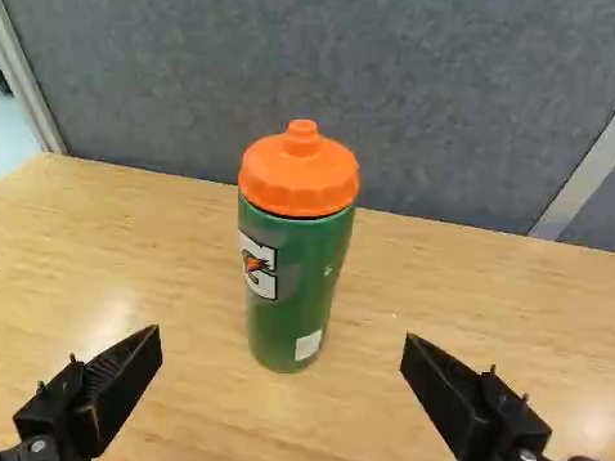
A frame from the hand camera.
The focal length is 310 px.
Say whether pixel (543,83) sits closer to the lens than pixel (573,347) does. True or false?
False.

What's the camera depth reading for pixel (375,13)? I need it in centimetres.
38.9 cm.

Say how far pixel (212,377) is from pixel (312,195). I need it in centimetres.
21.4 cm.

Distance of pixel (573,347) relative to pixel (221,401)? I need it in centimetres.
37.7 cm.

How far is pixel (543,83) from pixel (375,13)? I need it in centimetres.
21.3 cm.

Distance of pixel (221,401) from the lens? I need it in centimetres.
25.8 cm.

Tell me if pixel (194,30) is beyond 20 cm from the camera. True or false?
True.

